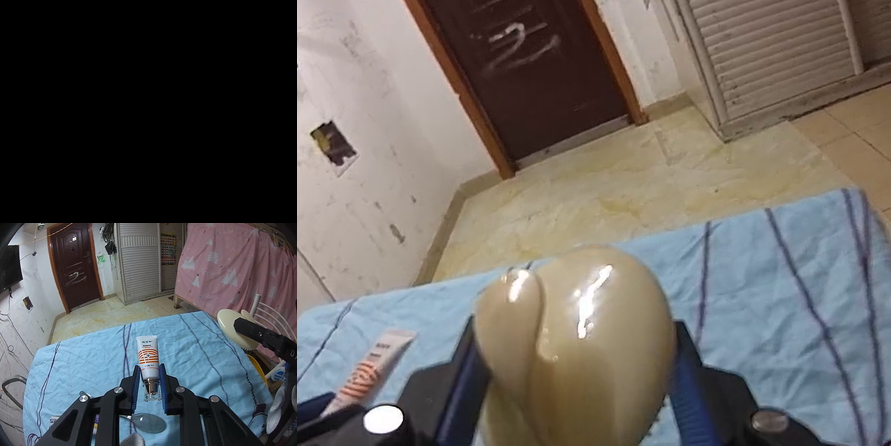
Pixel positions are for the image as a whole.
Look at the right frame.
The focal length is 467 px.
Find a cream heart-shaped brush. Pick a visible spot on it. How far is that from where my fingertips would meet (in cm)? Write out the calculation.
Where the fingertips would meet: at (579, 351), depth ≈ 12.9 cm
Cream heart-shaped brush: at (576, 351), depth ≈ 9.7 cm
Forward = object depth − fingertip depth = 9.7 − 12.9 = -3.2 cm
Right of the fingertips ≈ -0.1 cm
Down from the fingertips ≈ -0.9 cm
Straight-line distance = √(forward² + right² + down²) = √((-3.2)² + (-0.1)² + (-0.9)²) = 3.3 cm
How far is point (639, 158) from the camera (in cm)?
222.4
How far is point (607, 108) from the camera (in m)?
2.576
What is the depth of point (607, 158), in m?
2.374
